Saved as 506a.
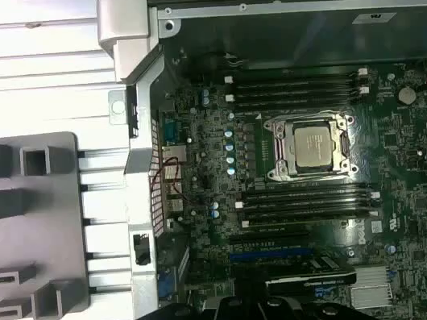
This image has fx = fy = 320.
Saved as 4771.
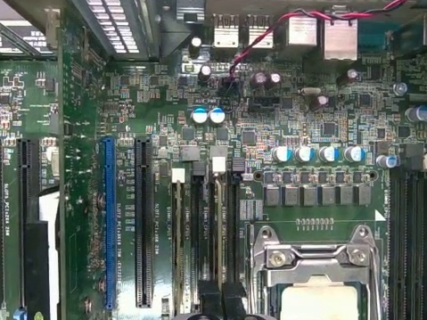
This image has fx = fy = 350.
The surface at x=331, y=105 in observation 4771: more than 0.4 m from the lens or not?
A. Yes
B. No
B
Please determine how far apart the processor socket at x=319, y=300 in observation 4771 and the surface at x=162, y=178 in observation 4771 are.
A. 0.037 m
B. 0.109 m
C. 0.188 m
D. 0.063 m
B
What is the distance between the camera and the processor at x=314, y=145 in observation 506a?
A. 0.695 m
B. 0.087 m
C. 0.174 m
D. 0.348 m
D
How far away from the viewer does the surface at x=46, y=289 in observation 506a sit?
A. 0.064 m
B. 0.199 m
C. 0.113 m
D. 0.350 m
D
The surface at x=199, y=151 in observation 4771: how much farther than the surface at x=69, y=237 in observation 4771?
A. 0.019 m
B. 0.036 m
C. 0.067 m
C
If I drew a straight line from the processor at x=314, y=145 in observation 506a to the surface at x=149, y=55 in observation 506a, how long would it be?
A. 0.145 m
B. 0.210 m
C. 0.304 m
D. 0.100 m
B
